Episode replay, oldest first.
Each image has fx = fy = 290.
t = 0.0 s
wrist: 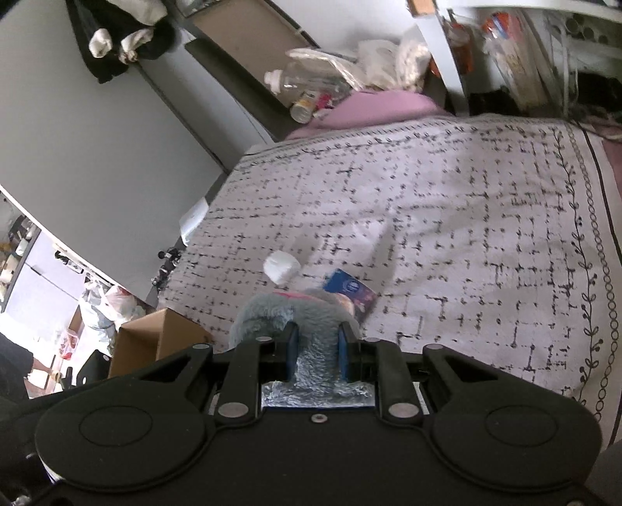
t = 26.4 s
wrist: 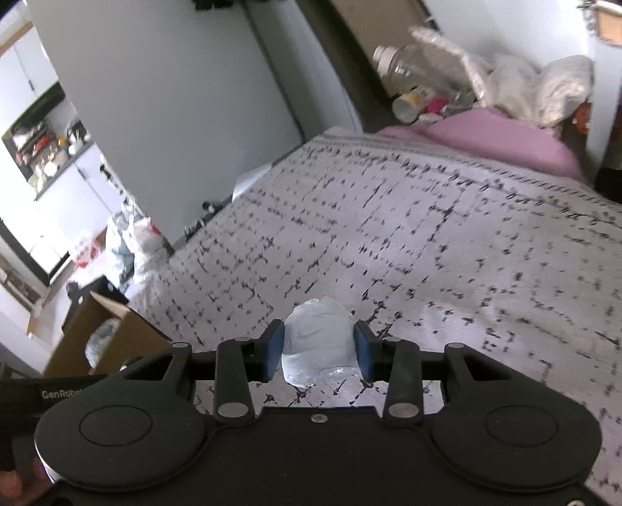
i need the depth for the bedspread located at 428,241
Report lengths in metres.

The bedspread located at 428,241 appears at a camera distance of 0.279m.

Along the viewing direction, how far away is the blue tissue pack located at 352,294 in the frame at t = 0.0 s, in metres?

From where the picture was taken, the blue tissue pack located at 352,294 in the frame at t = 0.0 s is about 0.305m away.

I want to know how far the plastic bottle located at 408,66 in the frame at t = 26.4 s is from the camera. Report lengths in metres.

The plastic bottle located at 408,66 in the frame at t = 26.4 s has a depth from the camera of 0.480m.

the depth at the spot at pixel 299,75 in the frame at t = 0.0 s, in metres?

Relative to the camera, the spot at pixel 299,75 in the frame at t = 0.0 s sits at a depth of 0.655m.

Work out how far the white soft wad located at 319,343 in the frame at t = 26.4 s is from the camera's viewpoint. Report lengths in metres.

The camera sees the white soft wad located at 319,343 in the frame at t = 26.4 s at a depth of 0.126m.

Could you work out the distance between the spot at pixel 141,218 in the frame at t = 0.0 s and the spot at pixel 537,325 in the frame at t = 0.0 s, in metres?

A straight line from the spot at pixel 141,218 in the frame at t = 0.0 s to the spot at pixel 537,325 in the frame at t = 0.0 s would be 1.559m long.

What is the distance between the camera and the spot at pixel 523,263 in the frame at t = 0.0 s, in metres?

The camera sees the spot at pixel 523,263 in the frame at t = 0.0 s at a depth of 0.255m.

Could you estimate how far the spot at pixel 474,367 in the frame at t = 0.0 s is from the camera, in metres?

The z-distance from the camera to the spot at pixel 474,367 in the frame at t = 0.0 s is 0.071m.

